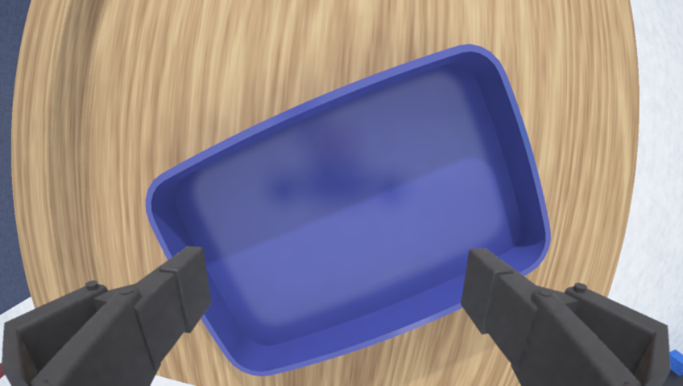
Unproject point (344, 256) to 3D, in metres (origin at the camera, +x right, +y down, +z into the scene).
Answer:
(0.002, 0.047, 0.233)

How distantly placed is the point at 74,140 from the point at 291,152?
0.21 meters

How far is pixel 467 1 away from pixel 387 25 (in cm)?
7.3

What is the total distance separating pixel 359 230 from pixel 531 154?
0.14m

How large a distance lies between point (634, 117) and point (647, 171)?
4.614 ft

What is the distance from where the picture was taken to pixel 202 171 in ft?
0.72

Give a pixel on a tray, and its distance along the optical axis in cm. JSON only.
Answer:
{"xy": [357, 210], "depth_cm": 22.7}

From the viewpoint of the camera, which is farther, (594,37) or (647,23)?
(647,23)

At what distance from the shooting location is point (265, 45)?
0.689ft

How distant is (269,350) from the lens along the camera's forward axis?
0.24 metres

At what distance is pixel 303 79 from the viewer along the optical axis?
215 mm

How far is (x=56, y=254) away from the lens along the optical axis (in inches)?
9.23

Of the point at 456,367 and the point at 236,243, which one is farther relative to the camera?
the point at 456,367

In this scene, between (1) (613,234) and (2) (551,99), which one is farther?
(1) (613,234)

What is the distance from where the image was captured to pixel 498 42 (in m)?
0.21

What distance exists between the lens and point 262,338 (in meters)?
0.24

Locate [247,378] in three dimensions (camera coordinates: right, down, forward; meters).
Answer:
(-0.089, 0.177, 0.255)

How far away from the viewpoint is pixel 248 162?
0.22m
